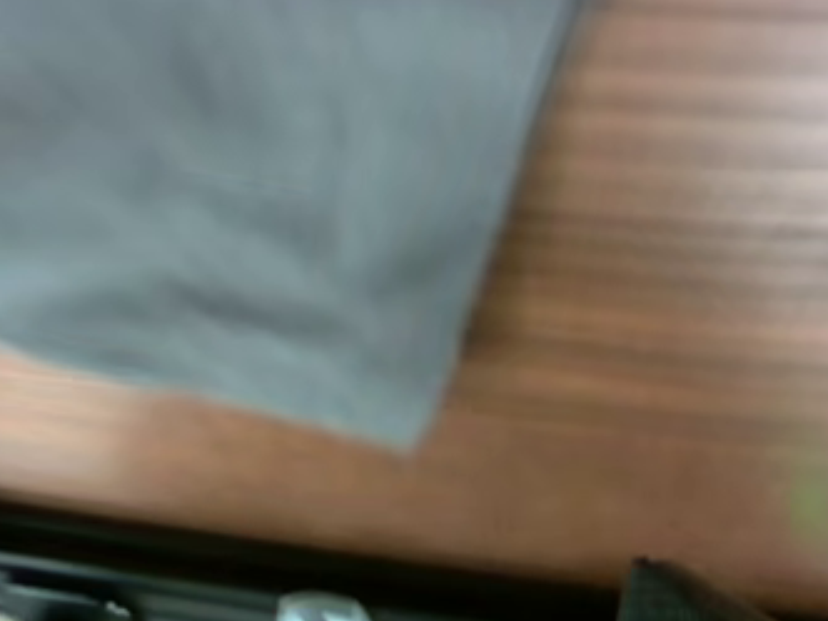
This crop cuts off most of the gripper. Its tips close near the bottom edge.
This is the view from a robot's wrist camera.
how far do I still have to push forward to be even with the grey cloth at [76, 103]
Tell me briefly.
Estimated 7.7 cm.
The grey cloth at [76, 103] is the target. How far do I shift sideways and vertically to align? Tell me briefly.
4.2 cm to the left and 4.2 cm up.
